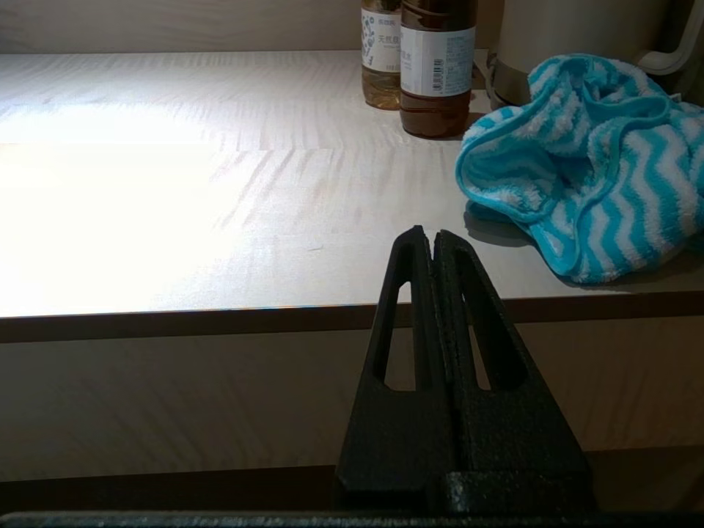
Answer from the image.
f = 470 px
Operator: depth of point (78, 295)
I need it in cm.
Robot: 28.4 cm
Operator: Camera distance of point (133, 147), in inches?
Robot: 17.5 in
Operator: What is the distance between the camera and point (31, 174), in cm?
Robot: 40.9 cm
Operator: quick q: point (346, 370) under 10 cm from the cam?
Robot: no
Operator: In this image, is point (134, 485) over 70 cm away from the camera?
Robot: no
